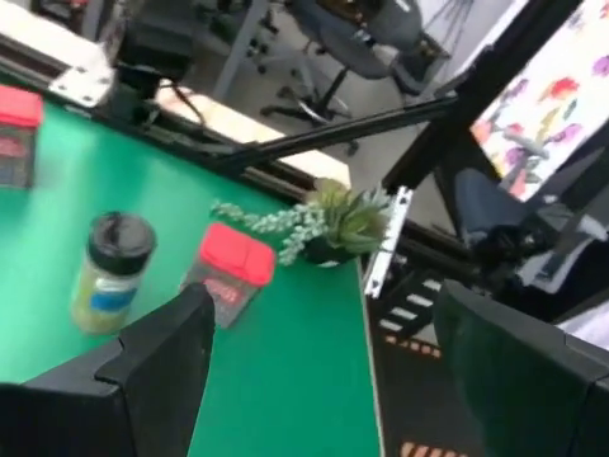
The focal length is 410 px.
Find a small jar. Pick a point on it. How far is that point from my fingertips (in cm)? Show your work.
Where the fingertips would meet: pixel (323, 304), depth: about 11.0 cm
Small jar: pixel (122, 241), depth: about 27.8 cm
Ahead = object depth - fingertip depth = 27.8 - 11.0 = 16.8 cm
Right of the fingertips: about -12.1 cm
Down from the fingertips: about -1.3 cm
Straight-line distance = sqrt(ahead^2 + right^2 + down^2) = sqrt(16.8^2 + (-12.1)^2 + (-1.3)^2) = 20.7 cm
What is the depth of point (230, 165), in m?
0.54
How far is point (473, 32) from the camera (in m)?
4.18
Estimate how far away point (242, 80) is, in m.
2.67
